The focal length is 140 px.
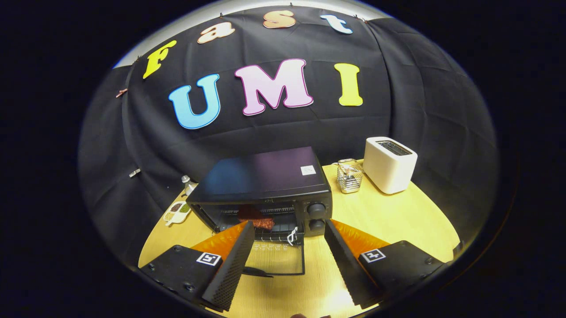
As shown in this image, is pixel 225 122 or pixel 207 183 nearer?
pixel 207 183

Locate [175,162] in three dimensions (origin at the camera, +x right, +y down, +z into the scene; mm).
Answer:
(-697, -16, 708)

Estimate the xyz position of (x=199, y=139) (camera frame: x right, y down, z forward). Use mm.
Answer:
(-485, -163, 685)

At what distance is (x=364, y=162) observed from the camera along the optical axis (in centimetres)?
53.5

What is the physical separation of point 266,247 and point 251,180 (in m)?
0.208

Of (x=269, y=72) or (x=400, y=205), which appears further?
(x=269, y=72)

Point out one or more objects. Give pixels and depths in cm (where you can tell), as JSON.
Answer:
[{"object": "small wire holder", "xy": [349, 176]}, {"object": "round wooden table", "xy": [397, 221], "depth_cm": 29.0}, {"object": "shaker", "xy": [187, 183], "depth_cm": 40.2}, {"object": "white toaster", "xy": [390, 164], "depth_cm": 34.8}, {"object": "black toaster oven", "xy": [265, 181], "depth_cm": 29.4}]

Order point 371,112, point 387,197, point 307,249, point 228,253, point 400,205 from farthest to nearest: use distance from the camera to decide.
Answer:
point 371,112, point 387,197, point 400,205, point 307,249, point 228,253

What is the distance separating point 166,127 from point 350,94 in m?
1.084

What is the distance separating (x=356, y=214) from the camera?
1.191 feet

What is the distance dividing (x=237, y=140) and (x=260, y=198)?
21.78 inches

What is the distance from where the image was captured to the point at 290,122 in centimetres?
69.1

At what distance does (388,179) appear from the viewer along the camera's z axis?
0.367 m

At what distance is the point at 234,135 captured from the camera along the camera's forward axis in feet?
2.290

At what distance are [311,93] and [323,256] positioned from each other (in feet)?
2.446

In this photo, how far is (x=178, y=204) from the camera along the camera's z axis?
20.78 inches

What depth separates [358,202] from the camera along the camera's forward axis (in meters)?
0.405

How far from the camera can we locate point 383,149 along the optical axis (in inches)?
14.72
